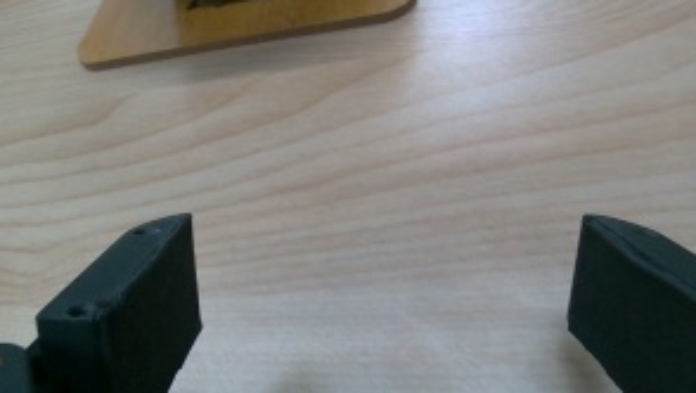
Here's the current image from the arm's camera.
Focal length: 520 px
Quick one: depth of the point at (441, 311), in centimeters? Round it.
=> About 12 cm.
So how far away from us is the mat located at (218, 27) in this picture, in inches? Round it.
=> Maybe 8 in.
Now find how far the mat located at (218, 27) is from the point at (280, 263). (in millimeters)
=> I get 111 mm.
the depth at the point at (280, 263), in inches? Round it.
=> Its depth is about 5 in.
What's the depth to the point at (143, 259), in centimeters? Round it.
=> It's 8 cm away.
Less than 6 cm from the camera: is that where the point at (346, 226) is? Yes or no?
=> No.
